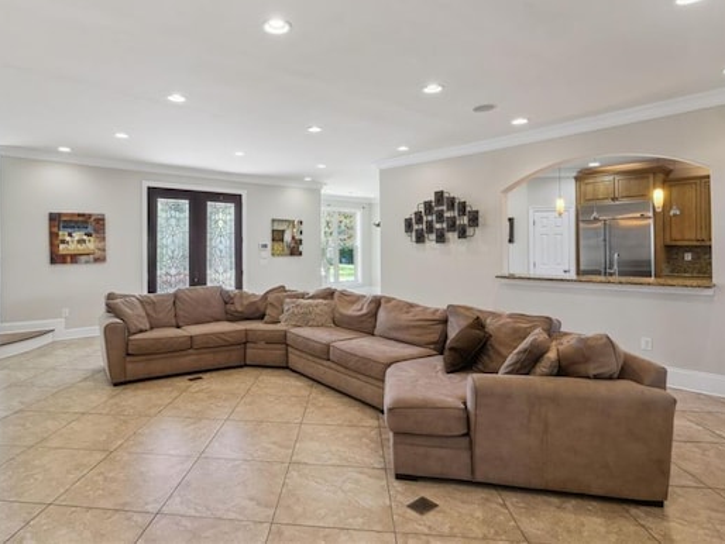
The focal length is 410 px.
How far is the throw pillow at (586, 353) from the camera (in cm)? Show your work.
Edges: (557, 356), (623, 356)
Actual size ≈ 38.1 cm
Size in the image = 623 − 557 = 66 px
Depth = focal length × actual size ÷ size in the image = 410 × 38.1 ÷ 66 = 236.7 cm
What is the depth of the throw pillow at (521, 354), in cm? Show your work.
Edges: (541, 328), (502, 374)
Actual size ≈ 36.6 cm
Size in the image = √((541 − 502)² + (374 − 328)²) = 60 px
Depth = focal length × actual size ÷ size in the image = 410 × 36.6 ÷ 60 = 250.1 cm
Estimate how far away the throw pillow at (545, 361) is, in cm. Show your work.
Edges: (555, 342), (530, 375)
Actual size ≈ 24.4 cm
Size in the image = √((555 − 530)² + (375 − 342)²) = 41 px
Depth = focal length × actual size ÷ size in the image = 410 × 24.4 ÷ 41 = 244.0 cm
